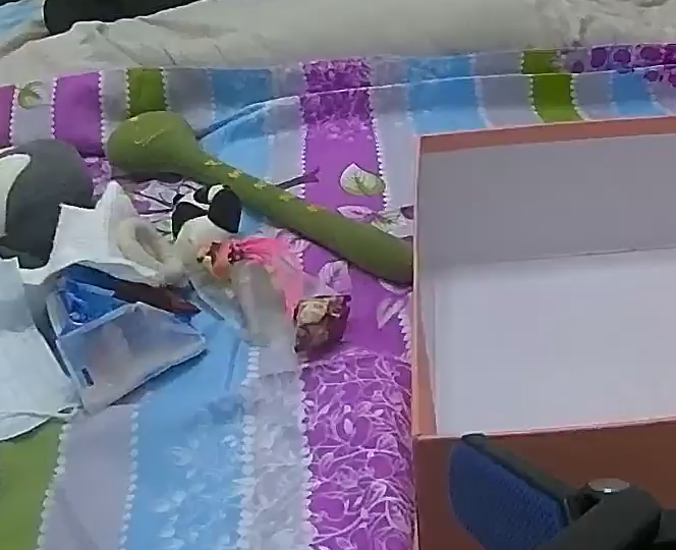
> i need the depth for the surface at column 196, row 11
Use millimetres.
Around 1030 millimetres.
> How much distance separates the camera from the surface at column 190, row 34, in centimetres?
Depth: 96 centimetres.
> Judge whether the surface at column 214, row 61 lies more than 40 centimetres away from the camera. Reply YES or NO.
YES
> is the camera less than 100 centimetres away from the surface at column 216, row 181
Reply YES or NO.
YES
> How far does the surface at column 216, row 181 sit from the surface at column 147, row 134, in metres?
About 0.13 metres apart.
